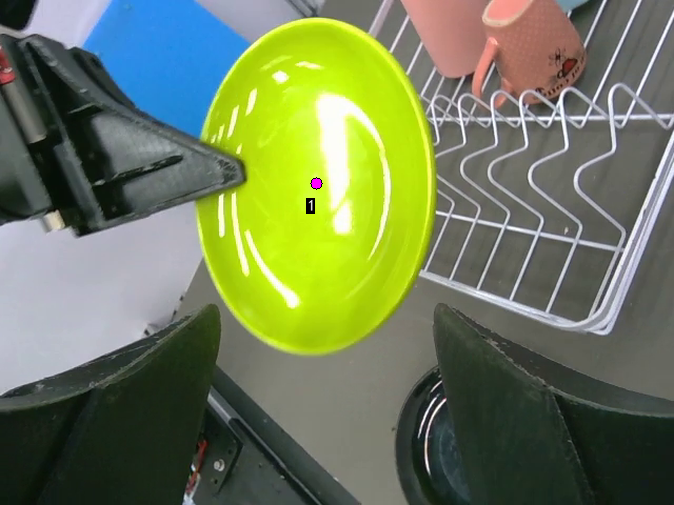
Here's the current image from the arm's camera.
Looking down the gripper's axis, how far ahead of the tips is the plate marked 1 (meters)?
0.081m
